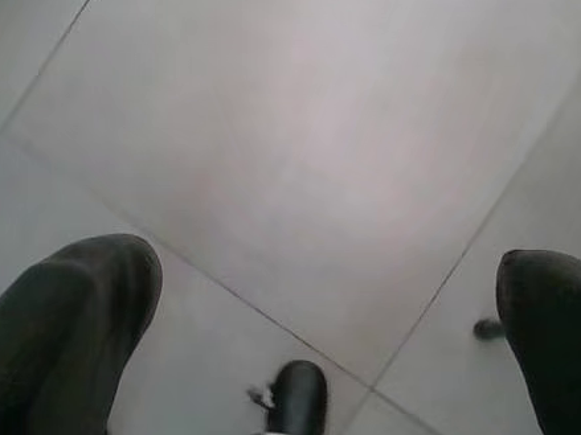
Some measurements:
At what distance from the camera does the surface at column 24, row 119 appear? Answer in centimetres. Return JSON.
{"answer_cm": 68.7}
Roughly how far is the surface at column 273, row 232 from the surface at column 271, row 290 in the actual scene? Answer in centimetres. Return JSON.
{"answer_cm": 7.1}
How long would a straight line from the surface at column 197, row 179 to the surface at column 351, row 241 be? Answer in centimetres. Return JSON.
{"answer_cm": 20.3}
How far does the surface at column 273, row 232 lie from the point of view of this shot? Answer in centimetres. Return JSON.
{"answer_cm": 65.5}
